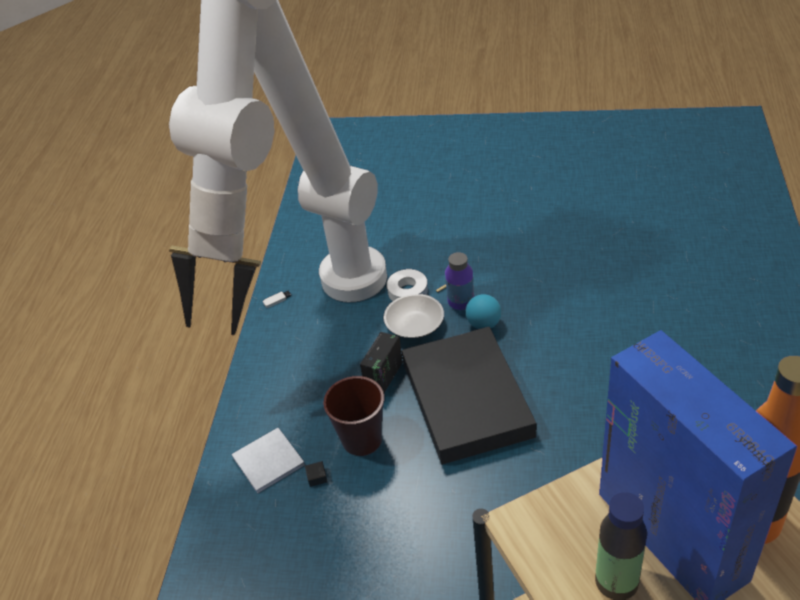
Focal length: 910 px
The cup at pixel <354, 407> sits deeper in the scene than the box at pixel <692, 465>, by 0.57 m.
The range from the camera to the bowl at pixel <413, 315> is 1.50 m.
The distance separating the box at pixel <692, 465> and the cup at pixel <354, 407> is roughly 0.65 m.
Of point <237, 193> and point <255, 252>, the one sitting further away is point <255, 252>.
